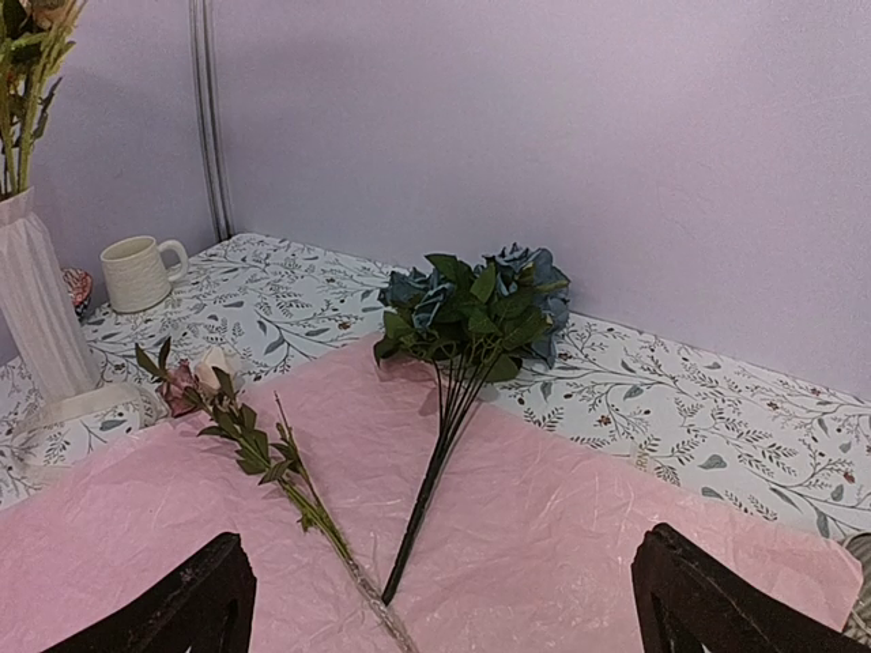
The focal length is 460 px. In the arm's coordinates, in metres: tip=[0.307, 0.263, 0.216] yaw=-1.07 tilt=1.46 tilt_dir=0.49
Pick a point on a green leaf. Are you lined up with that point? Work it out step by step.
Green leaf: at (482, 289)
Going straight down, the gripper lands: below the picture
Offset right in the picture ≈ 0.047 m
Offset up in the picture ≈ 0.365 m
Picture right, in the arm's axes = (cos(yaw), sin(yaw)) = (cos(-1.07), sin(-1.07)) = (0.480, -0.877)
Picture up, in the arm's axes = (-sin(yaw), cos(yaw)) = (0.877, 0.480)
Move = offset right × picture right + offset up × picture up = 0.047 × (0.480, -0.877) + 0.365 × (0.877, 0.480) = (0.343, 0.134) m
Target = tip + move = (0.307, 0.263) + (0.343, 0.134) = (0.650, 0.397) m
Distance to move = √(0.343² + 0.134²) = 0.368 m
Lined up (within 0.02 m)? 0.368 ≥ 0.02, so no
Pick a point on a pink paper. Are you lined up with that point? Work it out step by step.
Pink paper: at (539, 520)
Going straight down, the gripper lands: below the picture
Offset right in the picture ≈ 0.075 m
Offset up in the picture ≈ 0.143 m
Picture right, in the arm's axes = (cos(yaw), sin(yaw)) = (cos(-1.07), sin(-1.07)) = (0.480, -0.877)
Picture up, in the arm's axes = (-sin(yaw), cos(yaw)) = (0.877, 0.480)
Move = offset right × picture right + offset up × picture up = 0.075 × (0.480, -0.877) + 0.143 × (0.877, 0.480) = (0.161, 0.003) m
Target = tip + move = (0.307, 0.263) + (0.161, 0.003) = (0.468, 0.266) m
Distance to move = √(0.161² + 0.003²) = 0.161 m
Lined up (within 0.02 m)? 0.161 ≥ 0.02, so no
